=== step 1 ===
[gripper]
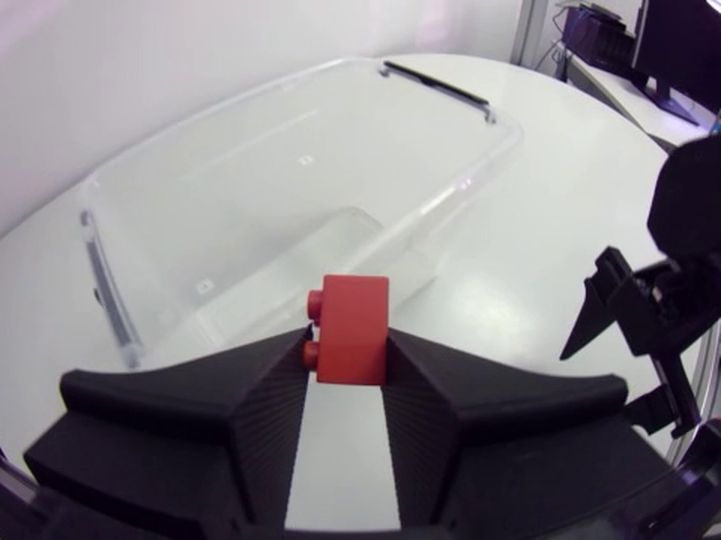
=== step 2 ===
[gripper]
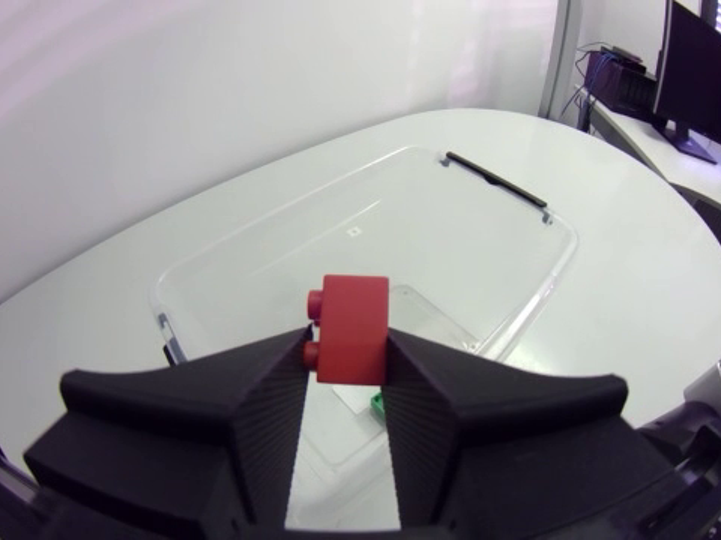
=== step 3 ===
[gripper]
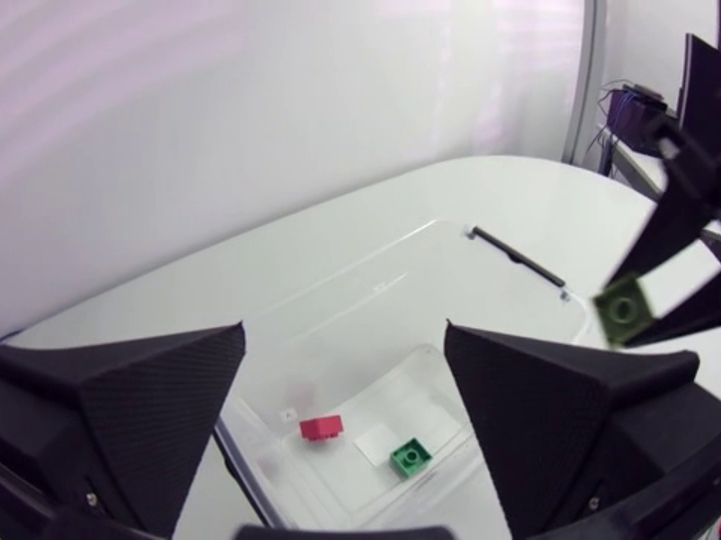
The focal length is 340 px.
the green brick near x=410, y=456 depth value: 31.3 centimeters.
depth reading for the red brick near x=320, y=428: 31.9 centimeters.
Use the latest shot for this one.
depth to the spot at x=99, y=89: 34.1 centimeters.
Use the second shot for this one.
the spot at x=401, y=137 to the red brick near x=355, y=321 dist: 67.2 centimeters.
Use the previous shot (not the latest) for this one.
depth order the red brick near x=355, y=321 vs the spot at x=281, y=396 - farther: The red brick near x=355, y=321.
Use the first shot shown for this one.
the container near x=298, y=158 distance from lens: 30.3 centimeters.
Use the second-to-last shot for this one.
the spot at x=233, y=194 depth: 56.4 centimeters.
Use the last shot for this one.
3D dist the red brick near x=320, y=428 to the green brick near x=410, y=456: 9.8 centimeters.
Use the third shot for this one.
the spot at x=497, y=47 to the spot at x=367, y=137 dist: 49.2 centimeters.
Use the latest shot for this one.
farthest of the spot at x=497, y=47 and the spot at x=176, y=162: The spot at x=497, y=47.
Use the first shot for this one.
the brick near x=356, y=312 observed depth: 10.3 centimeters.
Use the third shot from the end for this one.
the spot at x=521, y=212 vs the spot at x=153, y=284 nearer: The spot at x=153, y=284.
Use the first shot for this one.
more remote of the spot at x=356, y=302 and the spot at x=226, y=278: The spot at x=226, y=278.
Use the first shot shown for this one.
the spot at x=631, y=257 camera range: 37.4 centimeters.
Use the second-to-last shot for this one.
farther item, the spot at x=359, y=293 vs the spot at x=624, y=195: The spot at x=624, y=195.
